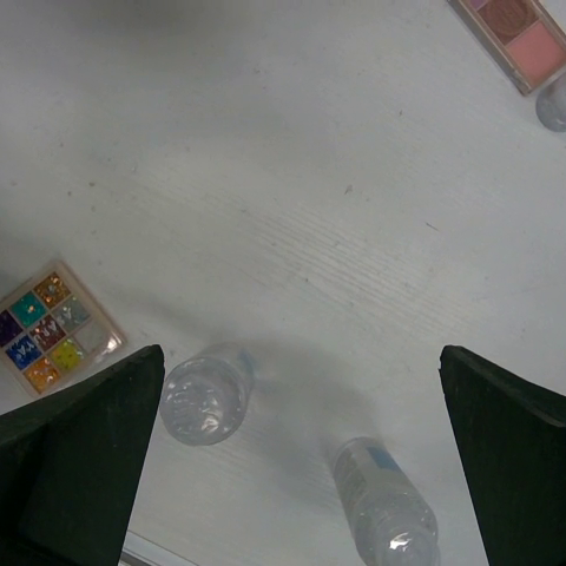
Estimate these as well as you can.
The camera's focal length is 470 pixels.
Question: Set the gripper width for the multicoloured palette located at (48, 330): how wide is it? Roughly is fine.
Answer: It's about 67 mm across.

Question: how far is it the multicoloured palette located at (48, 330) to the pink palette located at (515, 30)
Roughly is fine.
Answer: Roughly 374 mm.

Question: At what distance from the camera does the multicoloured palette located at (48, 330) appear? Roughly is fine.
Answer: That's 292 mm.

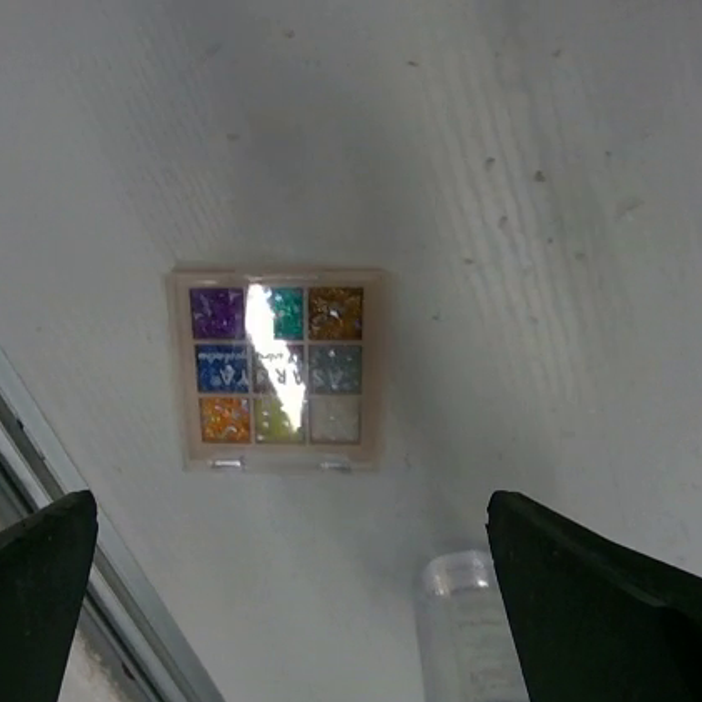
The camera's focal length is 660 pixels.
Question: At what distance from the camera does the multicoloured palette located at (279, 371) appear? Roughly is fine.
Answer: That's 223 mm.

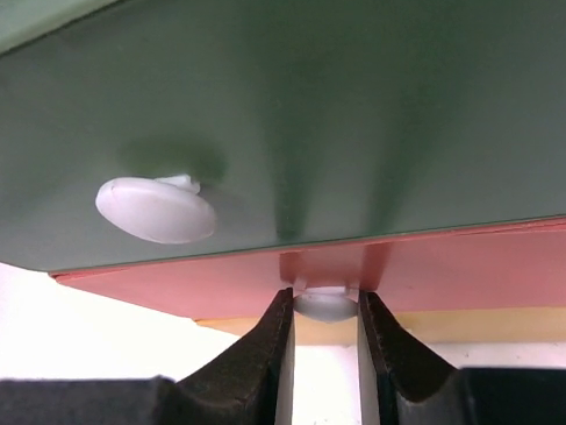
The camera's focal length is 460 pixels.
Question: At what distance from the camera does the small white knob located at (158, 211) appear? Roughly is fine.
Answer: That's 86 mm.

